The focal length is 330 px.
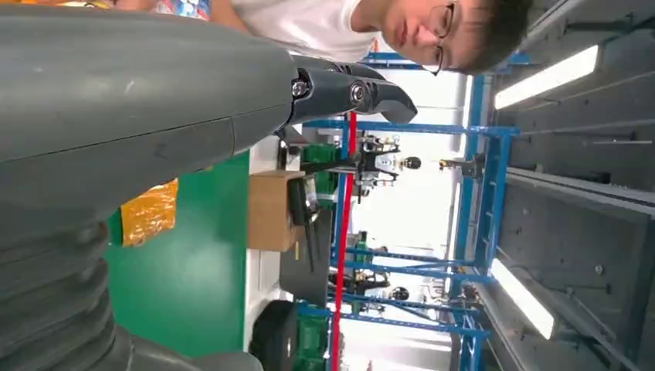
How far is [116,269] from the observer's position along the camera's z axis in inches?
19.21
